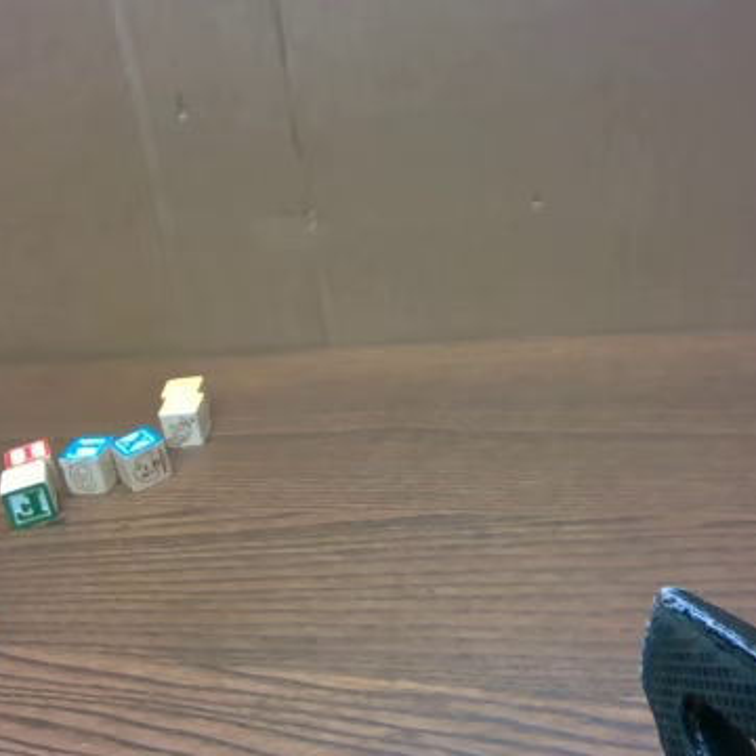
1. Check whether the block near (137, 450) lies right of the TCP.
no
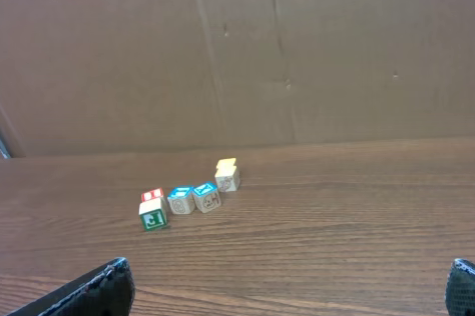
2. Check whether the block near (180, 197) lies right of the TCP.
no
